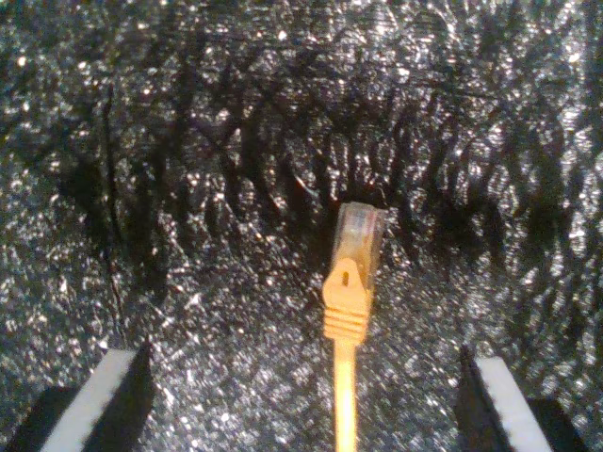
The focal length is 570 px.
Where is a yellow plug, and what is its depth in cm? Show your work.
Location: (349, 284)
Edges: (325, 324), (366, 329)
Size in the image = sqrt((366 - 325)**2 + (329 - 324)**2) = 41 px
Real size ~ 1.1 cm
Depth = focal length * real size / size in the image = 570 * 1.1 / 41 = 15.3 cm
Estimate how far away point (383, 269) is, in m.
0.167
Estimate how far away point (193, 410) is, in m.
0.175
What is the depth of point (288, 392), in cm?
17.8
